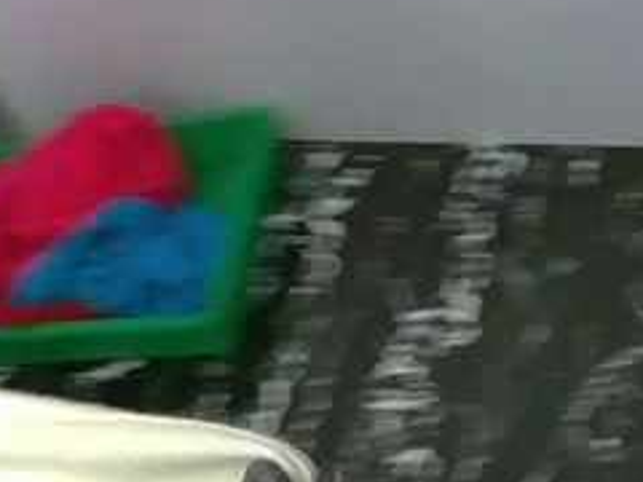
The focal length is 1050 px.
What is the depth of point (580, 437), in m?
0.723
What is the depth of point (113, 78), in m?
1.010
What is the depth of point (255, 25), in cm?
88.7
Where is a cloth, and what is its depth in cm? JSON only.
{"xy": [146, 261], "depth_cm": 88.3}
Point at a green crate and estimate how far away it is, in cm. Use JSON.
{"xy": [231, 148], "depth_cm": 97.8}
